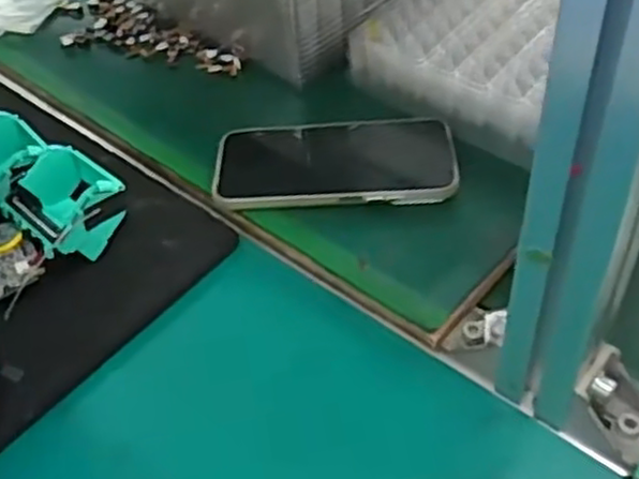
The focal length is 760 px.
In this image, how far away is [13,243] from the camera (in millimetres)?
501

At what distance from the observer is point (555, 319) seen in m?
0.346

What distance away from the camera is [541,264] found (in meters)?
0.330

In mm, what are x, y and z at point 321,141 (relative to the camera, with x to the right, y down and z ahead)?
(1, -82, 637)

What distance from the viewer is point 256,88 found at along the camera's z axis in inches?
24.33

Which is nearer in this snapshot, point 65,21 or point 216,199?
point 216,199

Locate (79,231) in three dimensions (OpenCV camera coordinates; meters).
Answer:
(-0.149, -0.005, 0.474)

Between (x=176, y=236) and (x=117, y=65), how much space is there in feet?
0.701

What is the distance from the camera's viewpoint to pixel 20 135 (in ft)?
1.837

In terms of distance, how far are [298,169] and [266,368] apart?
0.241 m

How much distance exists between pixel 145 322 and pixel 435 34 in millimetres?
297

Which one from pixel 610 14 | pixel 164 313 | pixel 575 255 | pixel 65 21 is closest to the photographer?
pixel 610 14

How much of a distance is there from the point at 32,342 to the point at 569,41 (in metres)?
0.347

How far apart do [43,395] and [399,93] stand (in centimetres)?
32.8

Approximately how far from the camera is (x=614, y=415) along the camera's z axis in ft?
1.319

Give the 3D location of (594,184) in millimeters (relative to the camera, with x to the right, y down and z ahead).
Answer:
(104, -21, 287)

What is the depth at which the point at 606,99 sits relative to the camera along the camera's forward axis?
0.260 m

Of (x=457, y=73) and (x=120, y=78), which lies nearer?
(x=457, y=73)

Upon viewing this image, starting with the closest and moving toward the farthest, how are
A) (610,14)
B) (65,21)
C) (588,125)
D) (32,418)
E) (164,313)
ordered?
(610,14) → (588,125) → (32,418) → (164,313) → (65,21)

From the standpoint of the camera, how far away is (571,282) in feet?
1.070

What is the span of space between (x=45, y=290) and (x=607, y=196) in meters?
0.339

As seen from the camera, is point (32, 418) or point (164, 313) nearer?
point (32, 418)

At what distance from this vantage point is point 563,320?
34.4 cm
